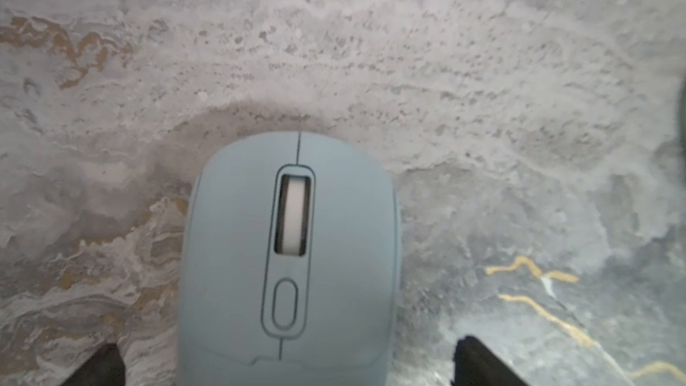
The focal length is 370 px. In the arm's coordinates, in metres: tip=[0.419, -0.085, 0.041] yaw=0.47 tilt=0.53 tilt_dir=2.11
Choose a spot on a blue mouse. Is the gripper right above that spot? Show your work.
Blue mouse: pixel (288, 293)
Spot straight below the gripper: (293, 321)
Gap right in the image ≈ 0.001 m
Gap up in the image ≈ 0.019 m
Image right, in the arm's axes = (cos(yaw), sin(yaw)) = (cos(0.47), sin(0.47)) = (0.892, 0.453)
Image up, in the arm's axes = (-sin(yaw), cos(yaw)) = (-0.453, 0.892)
Move = gap right × image right + gap up × image up = 0.001 × (0.892, 0.453) + 0.019 × (-0.453, 0.892) = (-0.008, 0.017) m
Goal = tip + move = (0.419, -0.085) + (-0.008, 0.017) = (0.411, -0.068) m
Distance to move = √((-0.008)² + 0.017²) = 0.019 m
Lined up (within 0.02 m)? 0.019 < 0.02, so yes
